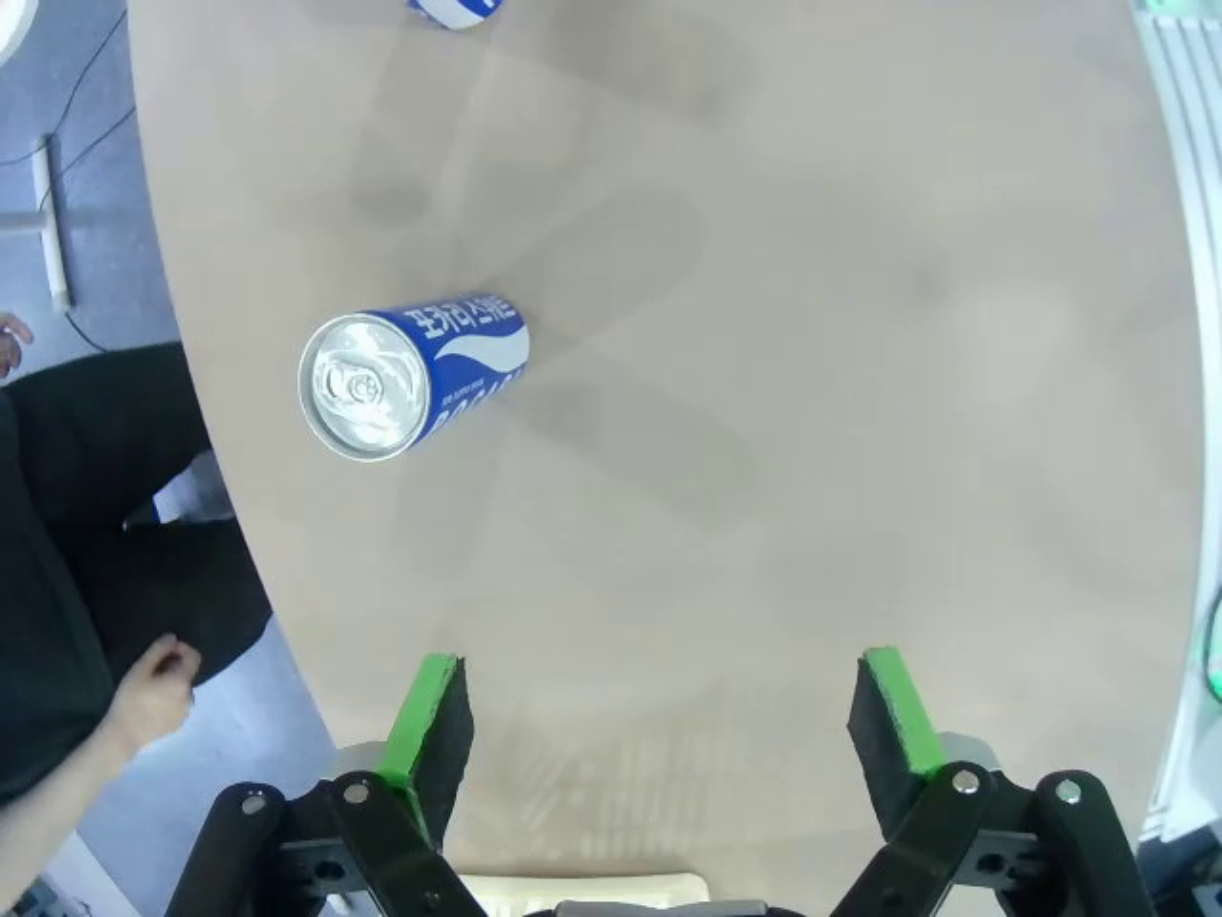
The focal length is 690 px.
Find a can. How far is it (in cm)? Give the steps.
Pixel: (388, 377)
Opposite edges: (385, 310), (443, 425)
Size in pixels = √((443 − 385)² + (425 − 310)²) = 129 px
True size ≈ 4.6 cm
Depth = focal length × true size / size in pixels = 690 × 4.6 / 129 = 24.6 cm
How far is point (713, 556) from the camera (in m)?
0.363
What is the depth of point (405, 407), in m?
0.230
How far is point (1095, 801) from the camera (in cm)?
7.5
